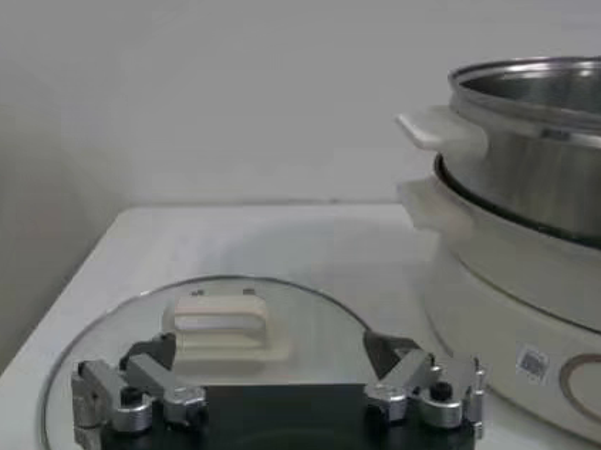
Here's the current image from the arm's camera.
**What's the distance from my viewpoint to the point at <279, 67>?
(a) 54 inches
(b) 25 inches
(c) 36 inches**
b

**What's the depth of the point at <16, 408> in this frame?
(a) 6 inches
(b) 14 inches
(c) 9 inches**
b

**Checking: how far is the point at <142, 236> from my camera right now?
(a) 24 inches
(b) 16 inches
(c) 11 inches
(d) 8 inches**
a

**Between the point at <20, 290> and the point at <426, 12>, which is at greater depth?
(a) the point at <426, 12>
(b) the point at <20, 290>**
b

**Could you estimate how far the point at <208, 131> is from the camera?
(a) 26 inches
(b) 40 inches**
a

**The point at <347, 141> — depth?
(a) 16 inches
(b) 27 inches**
b

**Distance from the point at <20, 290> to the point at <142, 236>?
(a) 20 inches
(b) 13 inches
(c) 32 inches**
b

